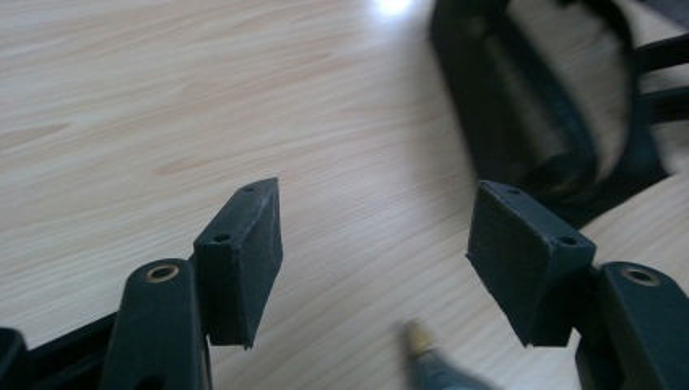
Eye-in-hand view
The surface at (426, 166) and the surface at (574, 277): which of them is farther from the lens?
The surface at (426, 166).
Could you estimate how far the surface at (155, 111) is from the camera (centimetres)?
21.1 centimeters.
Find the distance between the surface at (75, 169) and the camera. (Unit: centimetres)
18.1 centimeters.
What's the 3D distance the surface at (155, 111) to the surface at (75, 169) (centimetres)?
5.4 centimeters.
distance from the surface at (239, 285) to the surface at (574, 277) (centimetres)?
6.9 centimeters.
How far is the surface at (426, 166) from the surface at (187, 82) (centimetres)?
16.3 centimeters.
